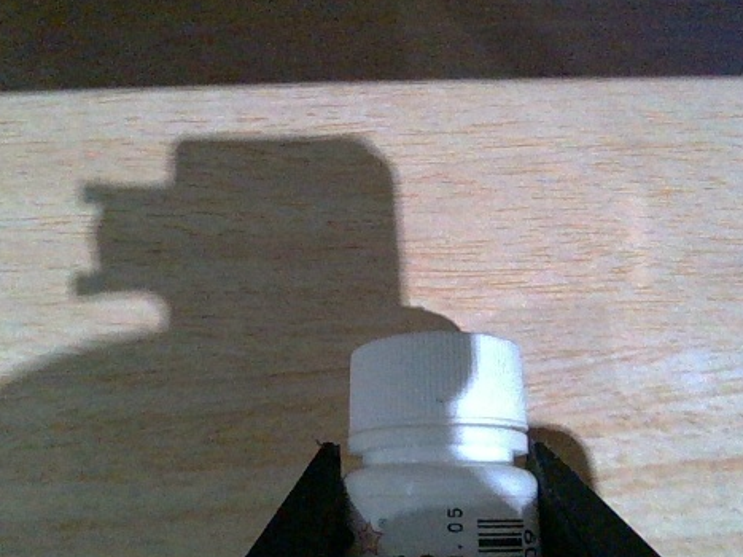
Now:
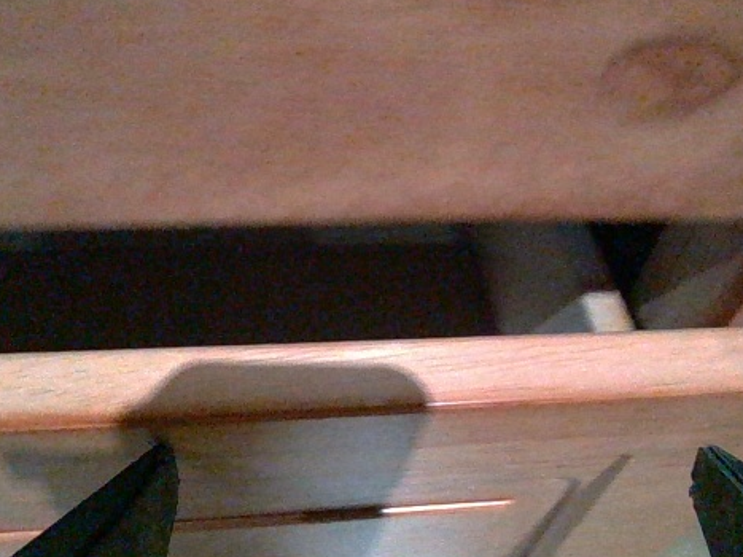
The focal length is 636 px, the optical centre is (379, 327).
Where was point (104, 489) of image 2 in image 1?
on the gripper
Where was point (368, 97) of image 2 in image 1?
out of view
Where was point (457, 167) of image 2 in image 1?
out of view
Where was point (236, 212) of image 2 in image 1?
out of view
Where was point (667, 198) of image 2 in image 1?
out of view
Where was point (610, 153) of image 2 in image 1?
out of view
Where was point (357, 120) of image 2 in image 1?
out of view
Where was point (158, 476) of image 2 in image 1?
on the gripper
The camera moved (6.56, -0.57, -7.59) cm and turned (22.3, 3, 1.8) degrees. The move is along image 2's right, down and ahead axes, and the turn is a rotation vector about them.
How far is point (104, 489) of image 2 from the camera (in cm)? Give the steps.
Same point in image 1: it moves with the camera, so can't triangulate
Depth ≈ 8.6 cm
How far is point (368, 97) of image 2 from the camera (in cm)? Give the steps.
Same point in image 1: out of view, so can't triangulate
Depth ≈ 9.2 cm
